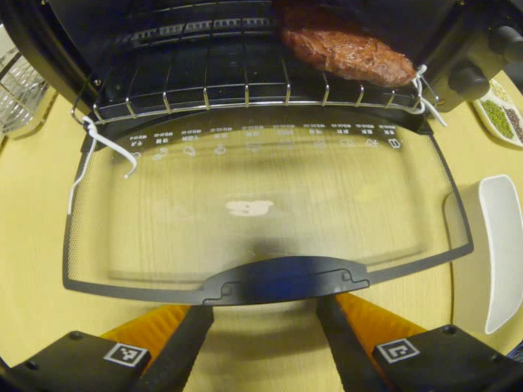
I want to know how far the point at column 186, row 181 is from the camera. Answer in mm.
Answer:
166 mm
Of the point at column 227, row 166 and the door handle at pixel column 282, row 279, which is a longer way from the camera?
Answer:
The point at column 227, row 166
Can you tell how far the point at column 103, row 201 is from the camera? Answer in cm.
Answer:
15.8 cm
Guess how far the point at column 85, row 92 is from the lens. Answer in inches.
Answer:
4.7 in
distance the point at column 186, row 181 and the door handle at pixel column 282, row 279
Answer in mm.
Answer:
101 mm
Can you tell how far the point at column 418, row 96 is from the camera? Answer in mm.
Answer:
132 mm
